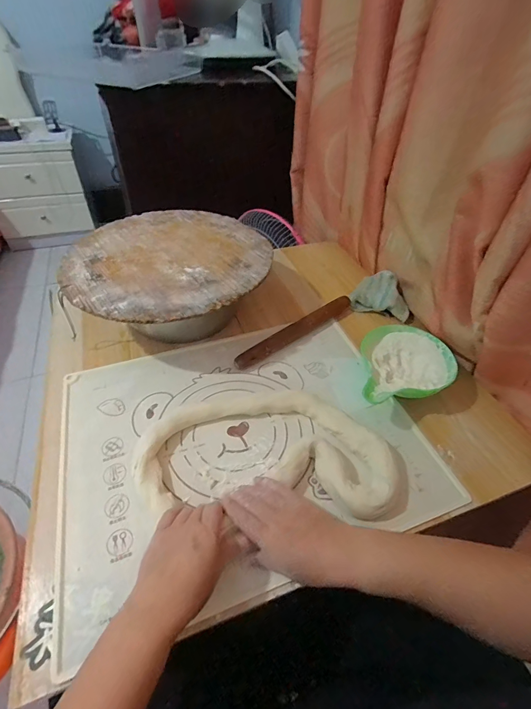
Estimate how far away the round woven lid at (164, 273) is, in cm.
61.9
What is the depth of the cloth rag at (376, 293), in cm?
73.0
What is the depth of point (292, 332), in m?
0.65
